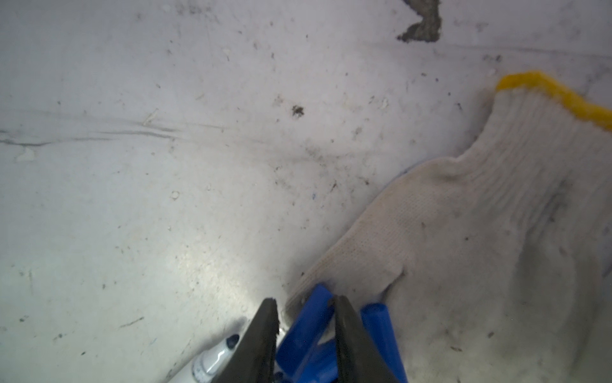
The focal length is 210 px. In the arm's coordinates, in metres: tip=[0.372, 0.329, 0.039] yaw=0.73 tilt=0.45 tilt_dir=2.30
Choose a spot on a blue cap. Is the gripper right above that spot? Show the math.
Blue cap: at (308, 325)
Going straight down, the gripper lands at: (299, 303)
Gap right in the picture ≈ 0.004 m
Gap up in the picture ≈ -0.006 m
Picture right, in the arm's axes = (cos(yaw), sin(yaw)) = (cos(0.73), sin(0.73)) = (0.745, 0.667)
Picture up, in the arm's axes = (-sin(yaw), cos(yaw)) = (-0.667, 0.745)
Move = gap right * picture right + gap up * picture up = 0.004 * (0.745, 0.667) + (-0.006) * (-0.667, 0.745) = (0.007, -0.002) m
New position = tip + move = (0.372, 0.329) + (0.007, -0.002) = (0.379, 0.327) m
Distance to move = sqrt(0.007^2 + (-0.002)^2) = 0.007 m
Lined up (within 0.02 m)? 0.007 < 0.02, so yes
